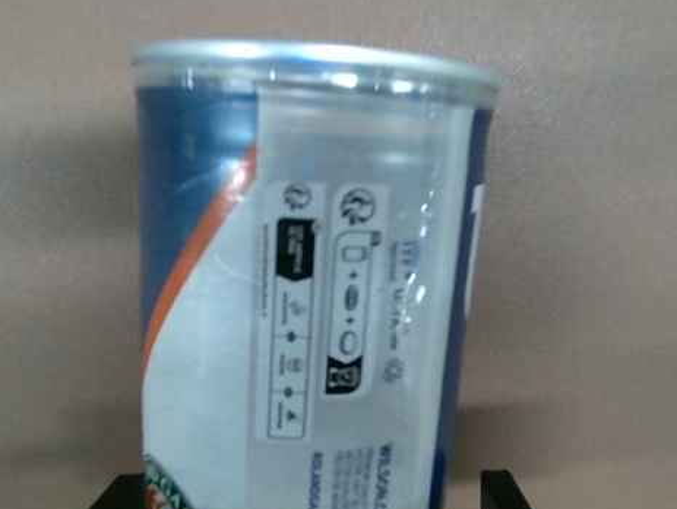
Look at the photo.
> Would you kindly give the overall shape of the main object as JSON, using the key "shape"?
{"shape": "cylinder"}
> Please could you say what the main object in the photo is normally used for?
Holding and storing its contents
> From the camera's viewpoint, is the spot at (0, 417) closer in than the spot at (354, 223)?
nope
> Verify: the spot at (470, 455) has smaller depth from the camera than the spot at (155, 65).
nope
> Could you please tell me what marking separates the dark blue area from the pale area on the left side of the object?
A curved orange stripe
> Range to the can at (306, 288), in centimeters?
9.5 cm
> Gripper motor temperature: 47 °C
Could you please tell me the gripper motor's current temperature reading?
47 °C
> From the camera's viewpoint, is the spot at (84, 205) closer in than the spot at (410, 186)?
nope
